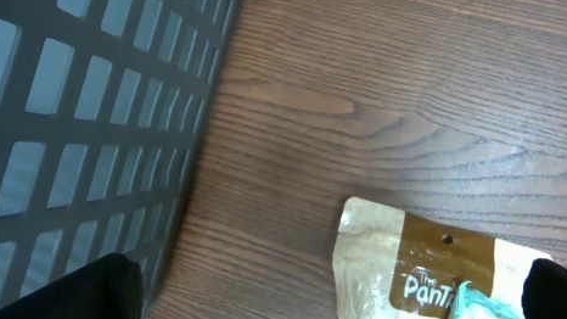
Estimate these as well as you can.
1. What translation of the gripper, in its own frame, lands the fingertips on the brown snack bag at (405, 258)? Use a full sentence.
Using the gripper's own axes, the move from the fingertips to the brown snack bag at (405, 258) is 5.4 cm right, 12.0 cm down and 13.6 cm forward.
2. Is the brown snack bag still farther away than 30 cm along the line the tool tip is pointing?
No.
